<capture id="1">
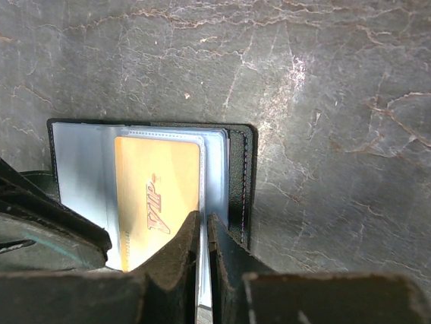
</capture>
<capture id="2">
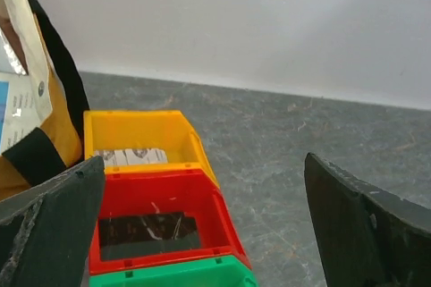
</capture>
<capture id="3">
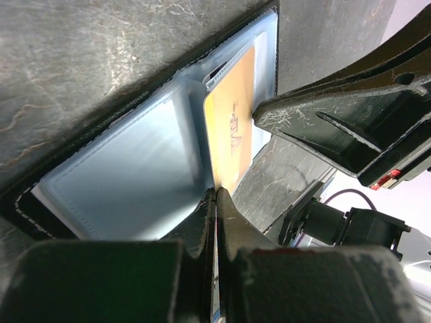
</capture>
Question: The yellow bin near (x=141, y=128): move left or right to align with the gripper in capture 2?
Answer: right

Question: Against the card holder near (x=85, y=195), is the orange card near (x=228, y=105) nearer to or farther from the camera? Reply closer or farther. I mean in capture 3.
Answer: farther

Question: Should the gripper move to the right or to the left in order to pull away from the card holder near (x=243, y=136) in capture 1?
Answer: left

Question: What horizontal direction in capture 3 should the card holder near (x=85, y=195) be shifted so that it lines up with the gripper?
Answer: right

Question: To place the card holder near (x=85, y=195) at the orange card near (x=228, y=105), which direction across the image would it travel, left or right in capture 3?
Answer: right

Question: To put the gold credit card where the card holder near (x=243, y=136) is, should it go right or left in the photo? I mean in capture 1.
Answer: right

